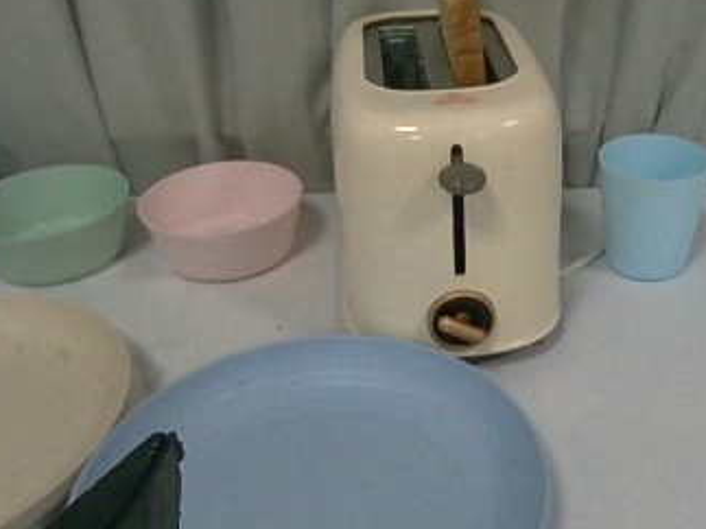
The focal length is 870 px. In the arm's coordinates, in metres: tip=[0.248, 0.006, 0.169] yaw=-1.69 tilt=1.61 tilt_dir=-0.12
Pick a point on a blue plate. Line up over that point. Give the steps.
Blue plate: at (322, 514)
Where the gripper would land: below the picture
Gap right in the picture: about -0.068 m
Gap up in the picture: about 0.236 m
Picture right, in the arm's axes = (cos(yaw), sin(yaw)) = (cos(-1.69), sin(-1.69)) = (-0.119, -0.993)
Picture up, in the arm's axes = (-sin(yaw), cos(yaw)) = (0.993, -0.119)
Move = gap right * picture right + gap up * picture up = -0.068 * (-0.119, -0.993) + 0.236 * (0.993, -0.119) = (0.242, 0.039) m
Target = tip + move = (0.248, 0.006) + (0.242, 0.039) = (0.490, 0.045) m
Distance to move = sqrt(0.242^2 + 0.039^2) = 0.245 m
Lined up before the move (within 0.02 m)? 0.245 >= 0.02, so no
